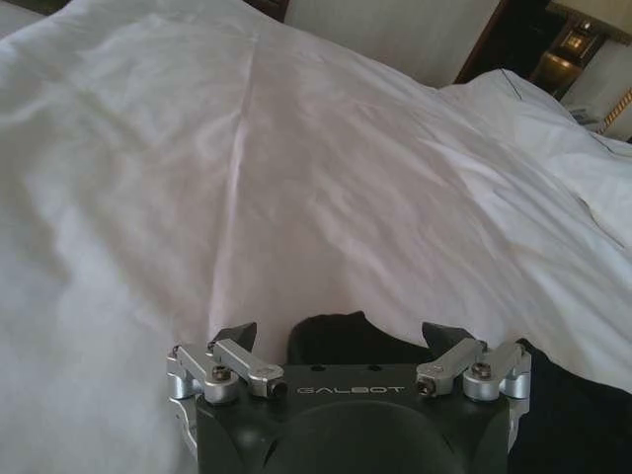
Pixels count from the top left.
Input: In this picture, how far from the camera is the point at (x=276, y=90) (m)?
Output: 0.628 metres
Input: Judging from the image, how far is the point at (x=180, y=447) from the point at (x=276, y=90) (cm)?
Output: 56.0 centimetres
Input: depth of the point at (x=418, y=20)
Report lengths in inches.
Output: 117.2 inches
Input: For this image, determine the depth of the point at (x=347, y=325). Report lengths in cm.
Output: 29.8 centimetres
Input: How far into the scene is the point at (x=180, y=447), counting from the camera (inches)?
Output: 7.4 inches
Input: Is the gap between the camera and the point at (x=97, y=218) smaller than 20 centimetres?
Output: no
